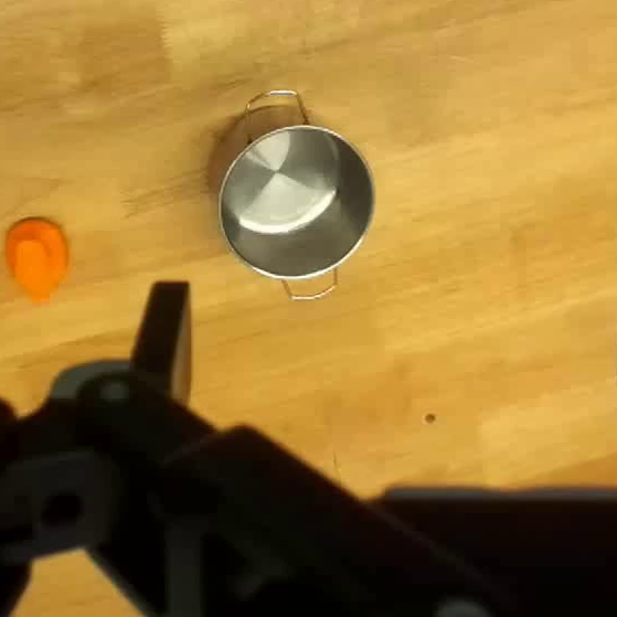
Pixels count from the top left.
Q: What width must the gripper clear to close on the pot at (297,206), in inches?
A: 4.3 inches
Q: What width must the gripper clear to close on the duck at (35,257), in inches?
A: 1.6 inches
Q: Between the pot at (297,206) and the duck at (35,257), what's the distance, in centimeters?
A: 17.2 centimeters
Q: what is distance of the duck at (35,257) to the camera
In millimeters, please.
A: 494 millimeters
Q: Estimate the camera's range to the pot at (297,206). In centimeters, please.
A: 54.1 centimeters
